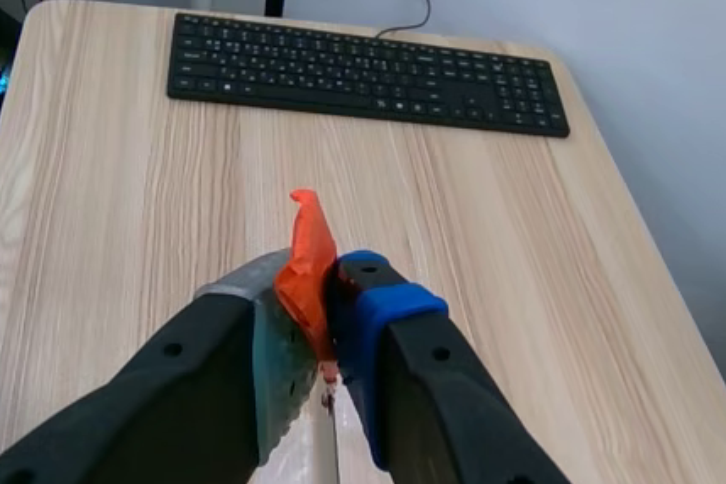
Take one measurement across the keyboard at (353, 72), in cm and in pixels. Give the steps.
Physical size ≈ 41.6 cm
Opposite edges: (169, 54), (560, 94)
Size in pixels = √((560 - 169)² + (94 - 54)²) = 393 px
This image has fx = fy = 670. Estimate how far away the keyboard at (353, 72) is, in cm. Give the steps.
Depth = focal length × physical size / size in pixels = 670 × 41.6 / 393 = 70.9 cm
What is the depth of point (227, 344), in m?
0.094
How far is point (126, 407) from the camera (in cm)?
7.5
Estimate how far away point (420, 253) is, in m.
0.575
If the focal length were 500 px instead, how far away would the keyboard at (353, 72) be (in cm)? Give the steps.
Depth = focal length × physical size / size in pixels = 500 × 41.6 / 393 = 52.9 cm
